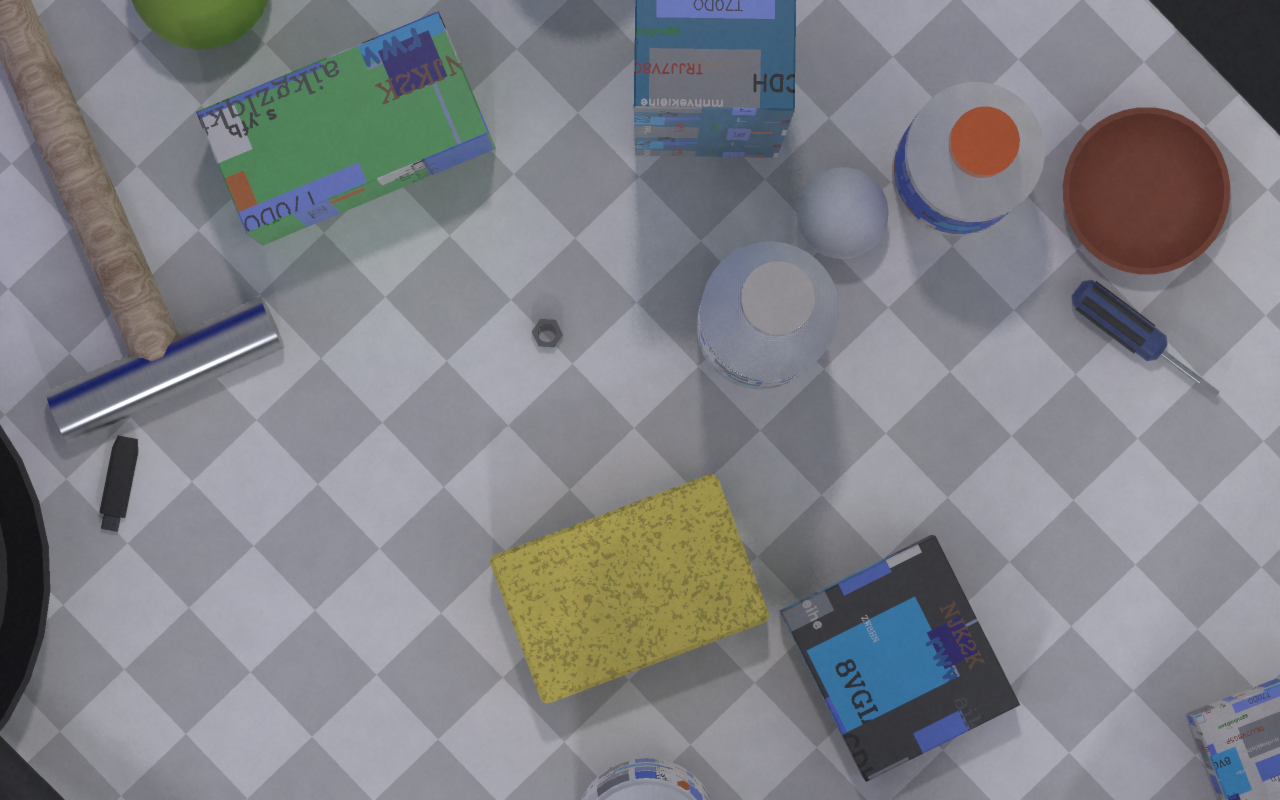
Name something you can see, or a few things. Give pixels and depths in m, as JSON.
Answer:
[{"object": "nut", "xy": [540, 325], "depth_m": 1.686}]

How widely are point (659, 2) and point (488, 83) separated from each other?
0.719ft

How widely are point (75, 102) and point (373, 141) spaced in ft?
0.515

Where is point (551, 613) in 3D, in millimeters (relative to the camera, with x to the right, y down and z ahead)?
(-41, 99, 1651)

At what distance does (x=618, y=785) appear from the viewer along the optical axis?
1.581 metres

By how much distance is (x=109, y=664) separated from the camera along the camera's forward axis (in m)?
1.688

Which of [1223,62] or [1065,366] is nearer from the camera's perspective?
[1065,366]

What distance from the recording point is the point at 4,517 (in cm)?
168.0

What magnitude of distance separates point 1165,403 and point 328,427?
396mm

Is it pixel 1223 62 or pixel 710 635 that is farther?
pixel 1223 62

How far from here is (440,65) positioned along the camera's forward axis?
5.331 feet

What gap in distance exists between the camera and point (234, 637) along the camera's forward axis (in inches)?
66.47

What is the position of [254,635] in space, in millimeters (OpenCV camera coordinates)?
(-182, 111, 1688)

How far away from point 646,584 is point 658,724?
7.7 cm

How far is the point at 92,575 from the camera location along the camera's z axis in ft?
5.543

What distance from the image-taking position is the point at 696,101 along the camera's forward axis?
1.491 meters

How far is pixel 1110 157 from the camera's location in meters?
1.690
